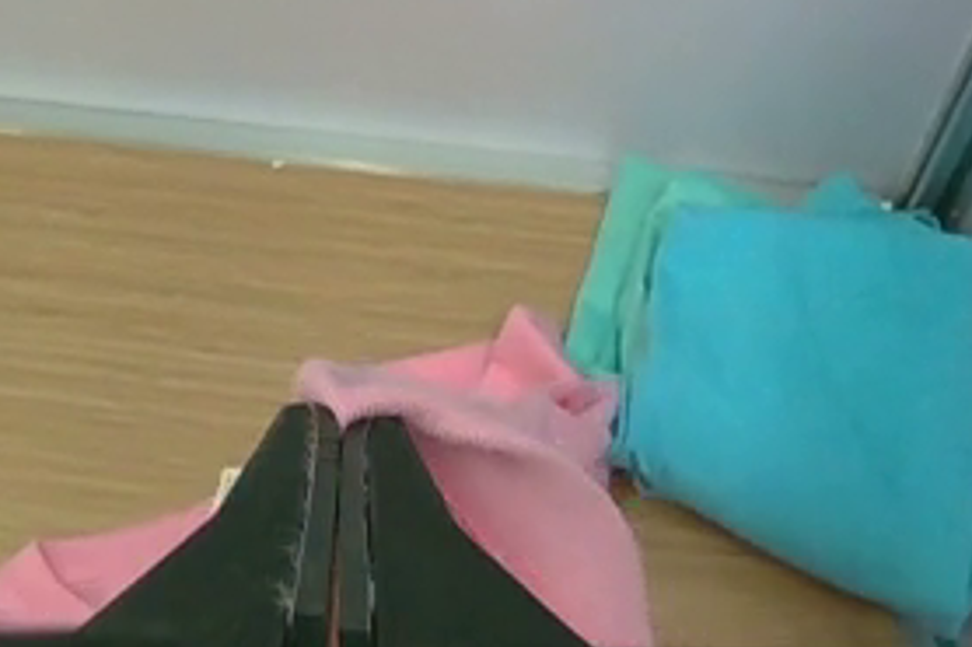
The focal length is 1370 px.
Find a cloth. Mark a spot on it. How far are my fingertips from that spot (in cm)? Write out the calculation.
Where the fingertips would meet: pixel (339, 440), depth ≈ 14.9 cm
Cloth: pixel (844, 372), depth ≈ 61.9 cm
Forward = object depth - fingertip depth = 61.9 - 14.9 = 47.0 cm
Right of the fingertips ≈ 22.0 cm
Down from the fingertips ≈ 2.6 cm
Straight-line distance = sqrt(forward^2 + right^2 + down^2) = sqrt(47.0^2 + 22.0^2 + 2.6^2) = 52.0 cm
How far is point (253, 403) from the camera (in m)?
0.69
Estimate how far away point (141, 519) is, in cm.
65.7
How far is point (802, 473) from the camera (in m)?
0.60
